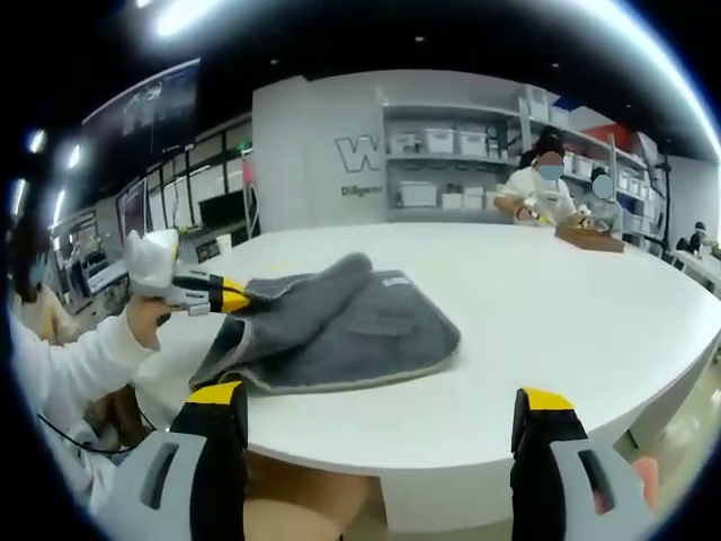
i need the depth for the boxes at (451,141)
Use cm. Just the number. 188.4
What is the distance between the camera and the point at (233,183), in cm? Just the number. 315.4
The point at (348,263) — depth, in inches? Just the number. 20.1
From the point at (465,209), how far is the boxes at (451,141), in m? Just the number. 0.768
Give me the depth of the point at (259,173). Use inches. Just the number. 101.6
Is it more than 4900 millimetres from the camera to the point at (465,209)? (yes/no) no
